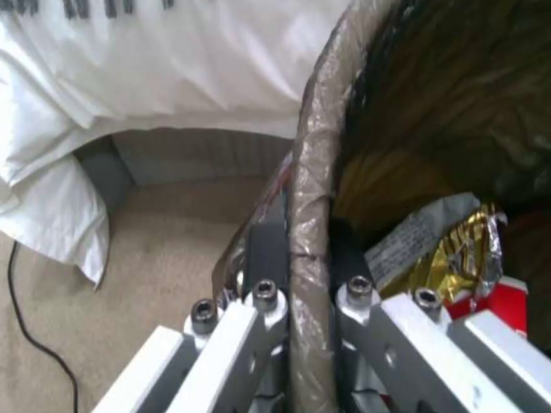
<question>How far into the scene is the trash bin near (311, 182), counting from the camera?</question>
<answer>around 11 cm</answer>
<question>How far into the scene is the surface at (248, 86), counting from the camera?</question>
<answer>around 42 cm</answer>
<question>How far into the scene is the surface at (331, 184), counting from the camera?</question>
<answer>around 11 cm</answer>
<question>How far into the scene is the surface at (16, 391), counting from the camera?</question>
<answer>around 56 cm</answer>
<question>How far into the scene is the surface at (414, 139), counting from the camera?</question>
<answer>around 21 cm</answer>
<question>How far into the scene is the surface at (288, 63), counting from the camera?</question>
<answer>around 39 cm</answer>
